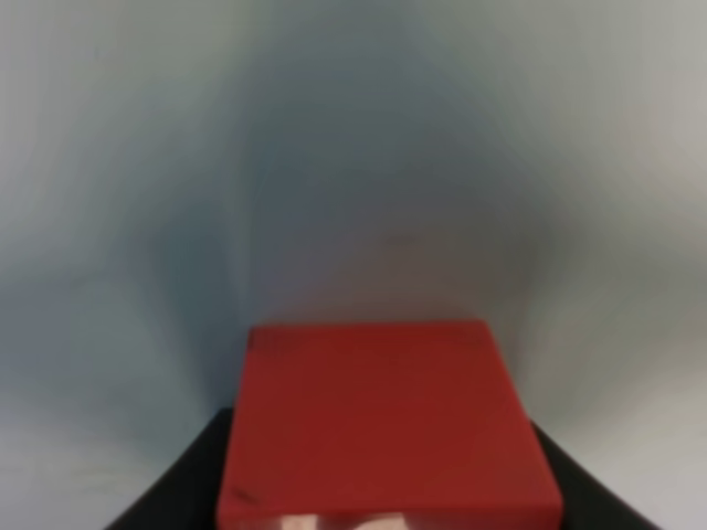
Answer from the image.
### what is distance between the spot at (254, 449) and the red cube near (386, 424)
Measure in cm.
1.9 cm

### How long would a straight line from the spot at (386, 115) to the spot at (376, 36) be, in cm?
1.2 cm

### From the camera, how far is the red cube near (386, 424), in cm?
9.5 cm

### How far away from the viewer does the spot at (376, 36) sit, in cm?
9.9 cm

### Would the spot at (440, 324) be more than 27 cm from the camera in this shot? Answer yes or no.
No

